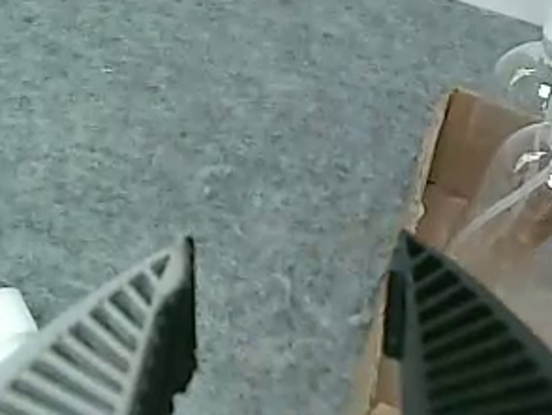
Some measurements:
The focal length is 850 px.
Given the surface at (126, 196) and the surface at (295, 102), the farther one from the lens is the surface at (295, 102).
Checking the surface at (393, 149) against the surface at (246, 282), the one with less depth is the surface at (246, 282).
Seen from the camera, the surface at (66, 126) lies at a depth of thirty-four centimetres.
The distance from the surface at (310, 183) to the surface at (246, 282) is six centimetres.
The surface at (310, 183) lies at roughly thirty-five centimetres from the camera.
The surface at (374, 179) is at a depth of thirty-six centimetres.
